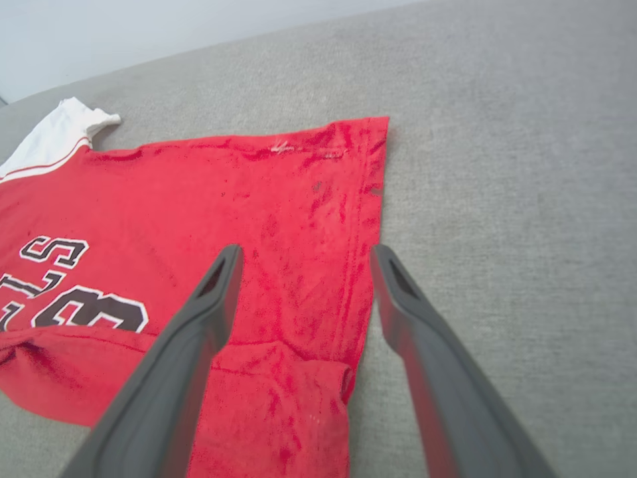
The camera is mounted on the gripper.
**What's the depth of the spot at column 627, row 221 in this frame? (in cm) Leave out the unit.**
17

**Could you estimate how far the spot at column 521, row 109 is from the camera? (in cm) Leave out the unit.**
22

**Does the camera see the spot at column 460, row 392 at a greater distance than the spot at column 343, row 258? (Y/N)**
N.

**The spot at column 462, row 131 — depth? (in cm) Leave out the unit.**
22

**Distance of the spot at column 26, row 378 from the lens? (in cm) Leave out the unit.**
19

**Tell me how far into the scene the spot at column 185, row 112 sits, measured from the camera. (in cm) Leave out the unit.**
31

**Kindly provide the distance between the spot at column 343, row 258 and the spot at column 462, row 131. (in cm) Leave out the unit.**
12

